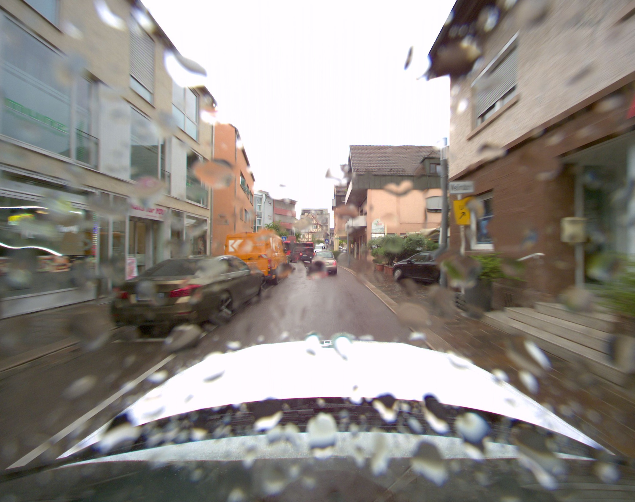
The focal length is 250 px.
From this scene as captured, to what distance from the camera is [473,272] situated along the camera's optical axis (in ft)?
16.6

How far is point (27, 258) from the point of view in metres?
5.78

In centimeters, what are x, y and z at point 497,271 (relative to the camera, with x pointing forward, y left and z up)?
(523, -390, -44)

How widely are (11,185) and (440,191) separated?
1053 cm

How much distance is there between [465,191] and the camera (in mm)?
5918

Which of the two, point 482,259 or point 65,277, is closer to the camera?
point 482,259

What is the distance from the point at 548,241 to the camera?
4105 millimetres

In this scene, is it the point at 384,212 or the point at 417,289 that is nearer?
the point at 417,289

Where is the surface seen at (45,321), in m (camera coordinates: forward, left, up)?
(6.13, 6.41, -1.65)

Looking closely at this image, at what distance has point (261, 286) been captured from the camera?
833 centimetres

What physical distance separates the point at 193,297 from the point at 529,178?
258 inches

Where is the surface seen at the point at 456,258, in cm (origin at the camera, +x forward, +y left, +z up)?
(565, -325, -16)

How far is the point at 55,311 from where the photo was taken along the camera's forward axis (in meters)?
6.21

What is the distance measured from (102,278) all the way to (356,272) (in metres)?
12.1

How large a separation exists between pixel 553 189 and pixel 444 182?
3.43 m

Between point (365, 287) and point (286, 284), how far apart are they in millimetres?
3355

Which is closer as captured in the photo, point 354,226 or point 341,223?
point 354,226

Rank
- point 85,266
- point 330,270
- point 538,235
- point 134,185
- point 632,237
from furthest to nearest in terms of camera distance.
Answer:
1. point 330,270
2. point 134,185
3. point 85,266
4. point 538,235
5. point 632,237

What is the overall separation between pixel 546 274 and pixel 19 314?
417 inches

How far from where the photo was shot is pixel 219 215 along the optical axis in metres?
18.3

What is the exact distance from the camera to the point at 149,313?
4.41 meters

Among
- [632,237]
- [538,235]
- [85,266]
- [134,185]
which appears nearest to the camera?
[632,237]

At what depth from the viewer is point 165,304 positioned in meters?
4.54
